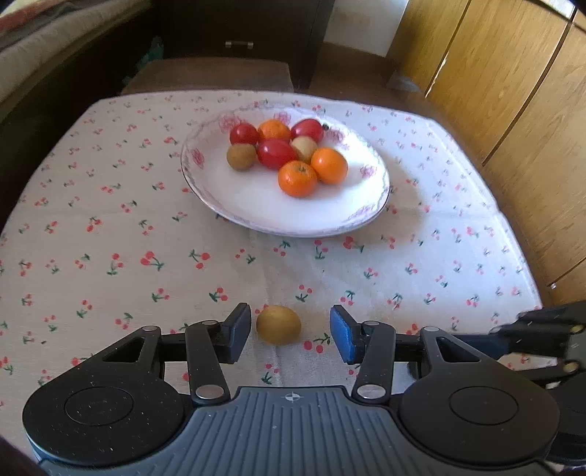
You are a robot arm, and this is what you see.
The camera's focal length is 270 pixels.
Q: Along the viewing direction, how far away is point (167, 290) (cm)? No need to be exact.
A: 17 centimetres
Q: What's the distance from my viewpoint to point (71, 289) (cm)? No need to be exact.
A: 15 centimetres
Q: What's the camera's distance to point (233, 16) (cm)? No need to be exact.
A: 61 centimetres
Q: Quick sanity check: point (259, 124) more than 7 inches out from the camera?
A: yes
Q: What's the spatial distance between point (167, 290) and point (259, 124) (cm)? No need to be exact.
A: 20 centimetres
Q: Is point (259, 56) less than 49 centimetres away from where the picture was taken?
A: no
